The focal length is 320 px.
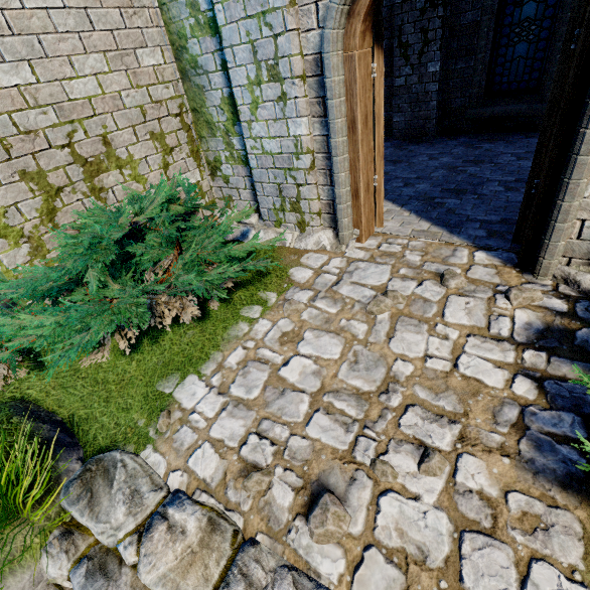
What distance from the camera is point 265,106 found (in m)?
3.66

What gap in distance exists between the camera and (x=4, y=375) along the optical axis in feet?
11.4

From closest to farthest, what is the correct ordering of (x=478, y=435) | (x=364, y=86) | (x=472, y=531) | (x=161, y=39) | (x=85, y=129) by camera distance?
(x=472, y=531) → (x=478, y=435) → (x=364, y=86) → (x=85, y=129) → (x=161, y=39)

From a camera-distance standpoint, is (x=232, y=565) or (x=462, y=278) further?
(x=462, y=278)

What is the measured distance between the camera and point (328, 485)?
220 cm

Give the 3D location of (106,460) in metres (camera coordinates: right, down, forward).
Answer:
(-1.59, 1.40, 2.72)

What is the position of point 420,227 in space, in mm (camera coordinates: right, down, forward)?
(1665, -904, 4286)

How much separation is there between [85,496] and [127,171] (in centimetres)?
357

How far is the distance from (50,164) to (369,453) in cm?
420

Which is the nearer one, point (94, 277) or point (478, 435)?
point (478, 435)

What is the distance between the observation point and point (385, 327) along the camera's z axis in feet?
10.1

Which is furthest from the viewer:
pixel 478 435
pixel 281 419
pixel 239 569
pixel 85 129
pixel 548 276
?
pixel 85 129

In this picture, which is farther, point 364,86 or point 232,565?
point 364,86

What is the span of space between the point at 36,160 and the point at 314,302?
3.27 metres

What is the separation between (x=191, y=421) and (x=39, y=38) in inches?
157

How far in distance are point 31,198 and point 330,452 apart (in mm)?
3858

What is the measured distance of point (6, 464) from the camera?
2449mm

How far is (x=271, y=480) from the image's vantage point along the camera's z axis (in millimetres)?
2295

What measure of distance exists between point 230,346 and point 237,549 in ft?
5.48

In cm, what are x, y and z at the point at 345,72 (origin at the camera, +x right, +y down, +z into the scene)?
(50, -220, 317)

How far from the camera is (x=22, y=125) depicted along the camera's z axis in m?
3.17

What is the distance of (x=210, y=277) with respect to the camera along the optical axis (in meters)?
2.86

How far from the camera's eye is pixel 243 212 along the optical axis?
3962mm
